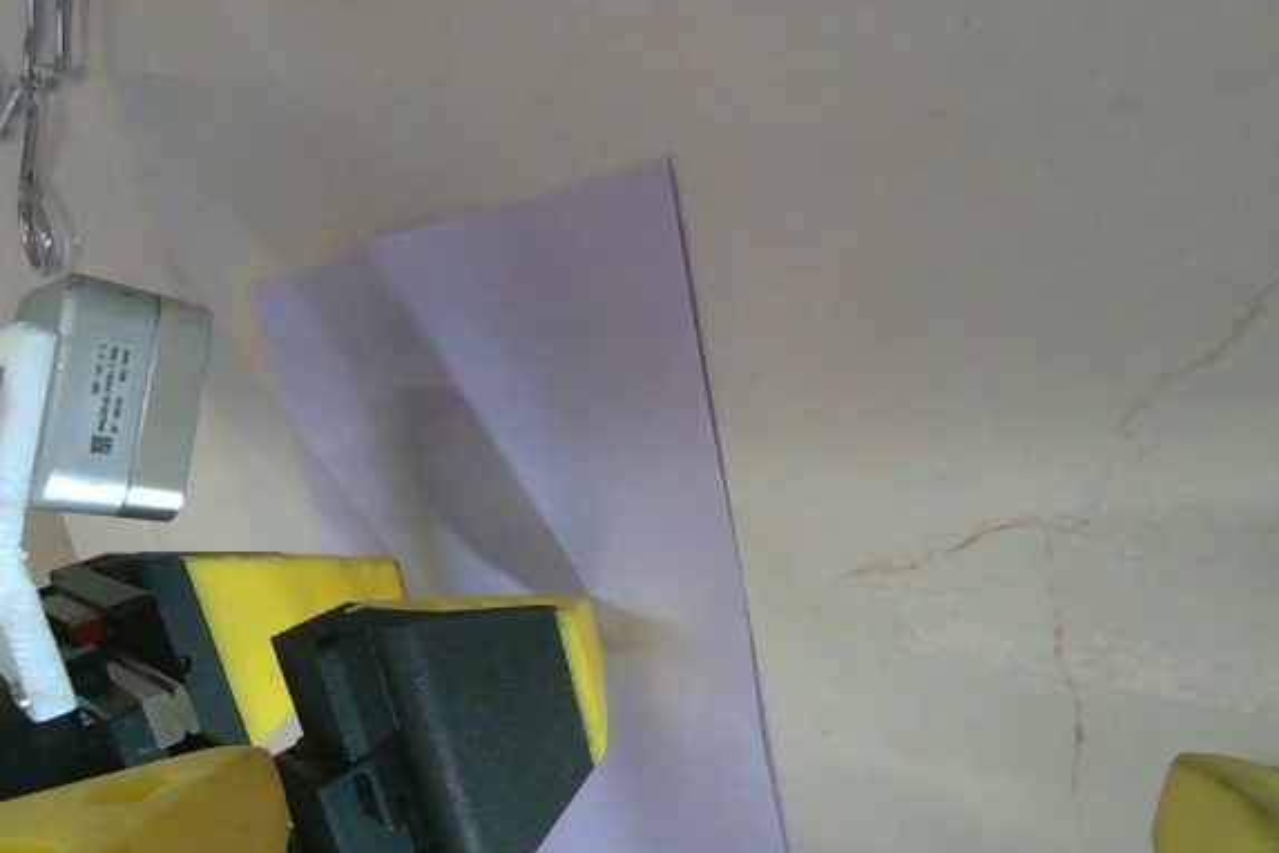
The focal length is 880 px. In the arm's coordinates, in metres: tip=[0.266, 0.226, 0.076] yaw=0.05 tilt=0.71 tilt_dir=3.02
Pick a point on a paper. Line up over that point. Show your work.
Paper: pixel (494, 391)
Going straight down, the gripper lands at: (983, 582)
Error right in the picture: about -0.126 m
Error up in the picture: about 0.010 m
Picture right, in the arm's axes = (cos(yaw), sin(yaw)) = (cos(0.05), sin(0.05)) = (0.999, 0.050)
Picture up, in the arm's axes = (-sin(yaw), cos(yaw)) = (-0.050, 0.999)
Move = error right * picture right + error up * picture up = -0.126 * (0.999, 0.050) + 0.010 * (-0.050, 0.999) = (-0.126, 0.004) m
Goal = tip + move = (0.266, 0.226) + (-0.126, 0.004) = (0.140, 0.230) m
Length of the move = sqrt((-0.126)^2 + 0.004^2) = 0.126 m
Already lined up (within 0.02 m)? 0.126 >= 0.02, so no
